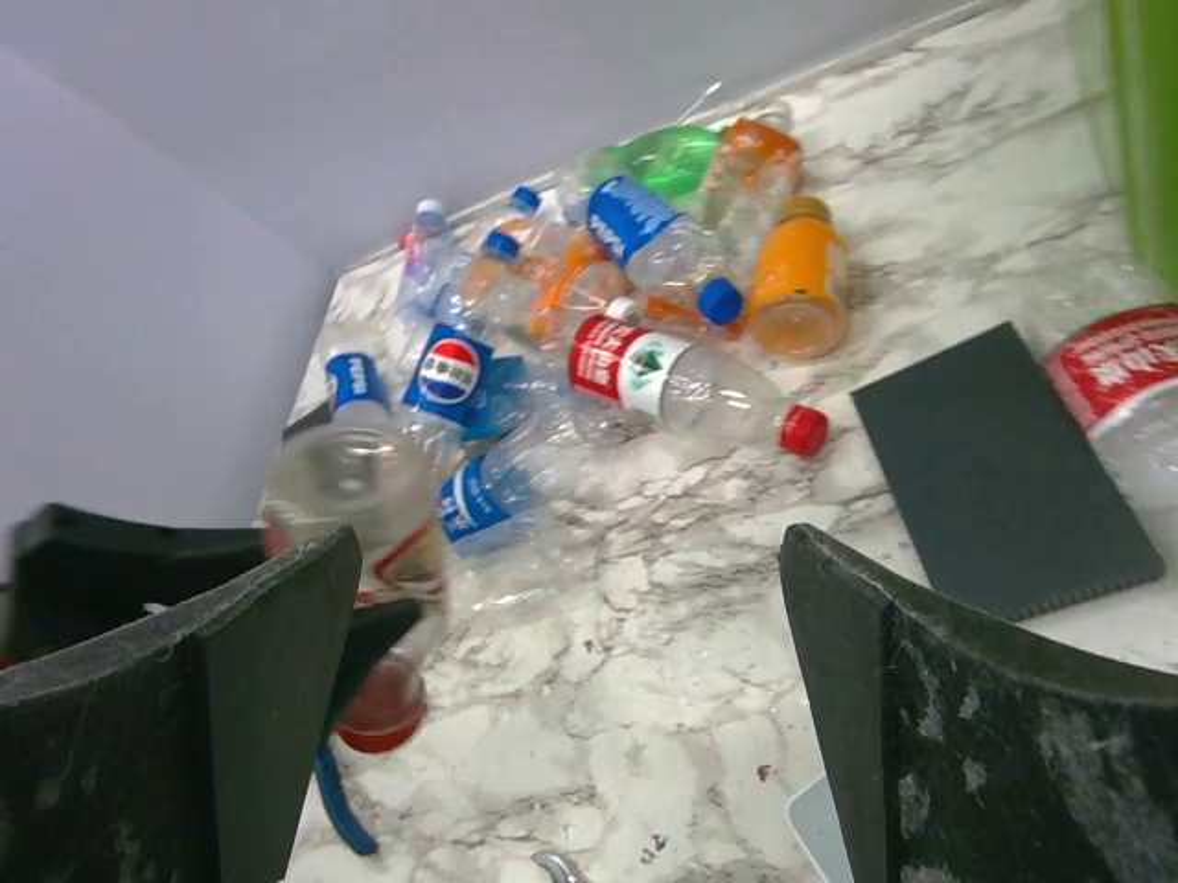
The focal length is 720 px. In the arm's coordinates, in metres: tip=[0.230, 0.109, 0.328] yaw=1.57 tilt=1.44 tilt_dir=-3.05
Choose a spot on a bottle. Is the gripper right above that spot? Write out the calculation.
Bottle: pixel (799, 302)
Where the gripper would land: (924, 743)
Gap right in the image ≈ -0.003 m
Gap up in the image ≈ 0.260 m
Image right, in the arm's axes = (cos(yaw), sin(yaw)) = (cos(1.57), sin(1.57)) = (0.001, 1.000)
Image up, in the arm's axes = (-sin(yaw), cos(yaw)) = (-1.000, 0.001)
Move = gap right × image right + gap up × image up = -0.003 × (0.001, 1.000) + 0.260 × (-1.000, 0.001) = (-0.260, -0.003) m
Goal = tip + move = (0.230, 0.109) + (-0.260, -0.003) = (-0.030, 0.106) m
Length of the move = √((-0.260)² + (-0.003)²) = 0.260 m
Lined up (within 0.02 m)? 0.260 ≥ 0.02, so no
